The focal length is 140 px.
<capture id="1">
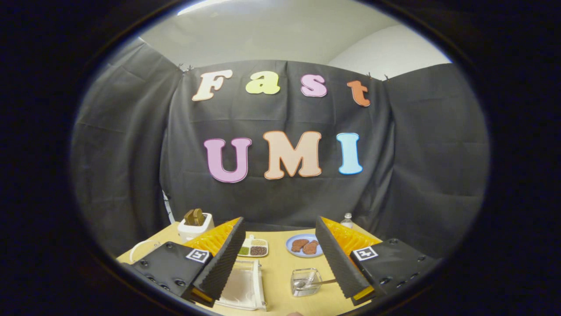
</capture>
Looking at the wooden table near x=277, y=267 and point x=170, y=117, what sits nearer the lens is the wooden table near x=277, y=267.
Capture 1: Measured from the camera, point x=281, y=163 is 92.0 centimetres away.
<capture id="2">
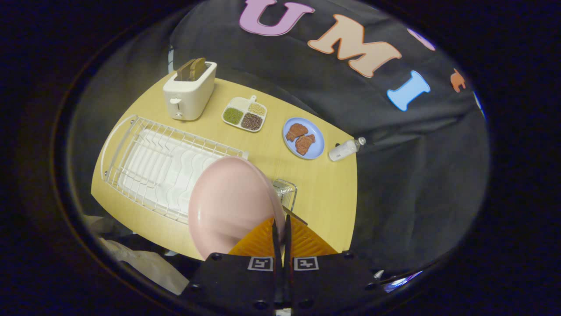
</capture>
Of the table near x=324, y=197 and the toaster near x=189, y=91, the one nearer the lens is the toaster.
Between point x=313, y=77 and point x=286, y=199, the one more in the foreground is point x=286, y=199.
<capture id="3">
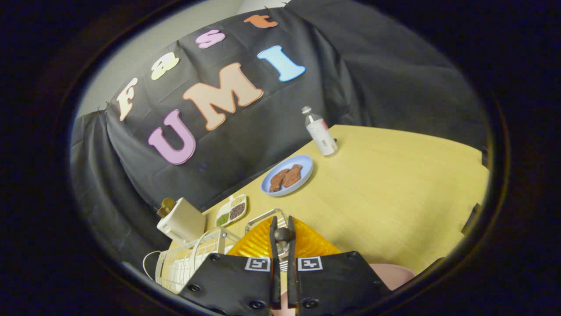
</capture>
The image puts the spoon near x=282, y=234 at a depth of 10.1 centimetres.
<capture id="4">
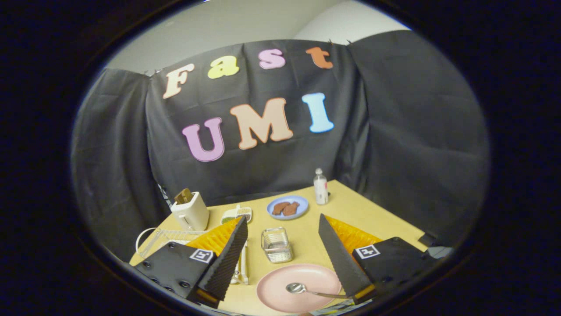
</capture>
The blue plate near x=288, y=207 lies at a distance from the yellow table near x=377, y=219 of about 41.4 centimetres.
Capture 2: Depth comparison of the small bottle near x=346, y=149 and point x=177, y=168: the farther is the small bottle near x=346, y=149.
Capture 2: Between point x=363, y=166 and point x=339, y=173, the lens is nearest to point x=339, y=173.
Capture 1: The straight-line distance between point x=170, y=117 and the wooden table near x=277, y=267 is 128.7 centimetres.
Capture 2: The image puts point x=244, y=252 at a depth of 8.0 centimetres.
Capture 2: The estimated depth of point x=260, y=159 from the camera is 51.3 centimetres.
